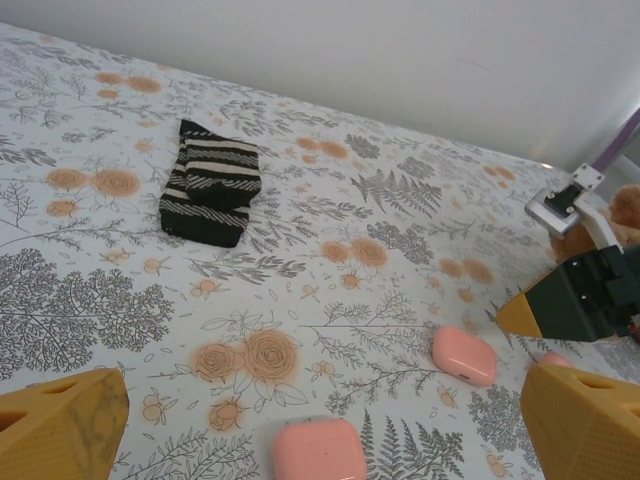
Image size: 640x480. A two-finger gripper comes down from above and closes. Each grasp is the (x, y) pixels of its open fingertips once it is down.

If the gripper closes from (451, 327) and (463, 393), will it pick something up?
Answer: Yes

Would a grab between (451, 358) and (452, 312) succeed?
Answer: No

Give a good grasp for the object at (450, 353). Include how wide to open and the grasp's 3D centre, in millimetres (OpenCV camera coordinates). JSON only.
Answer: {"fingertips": [[456, 398], [466, 328]], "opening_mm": 84, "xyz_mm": [133, 110, 358]}

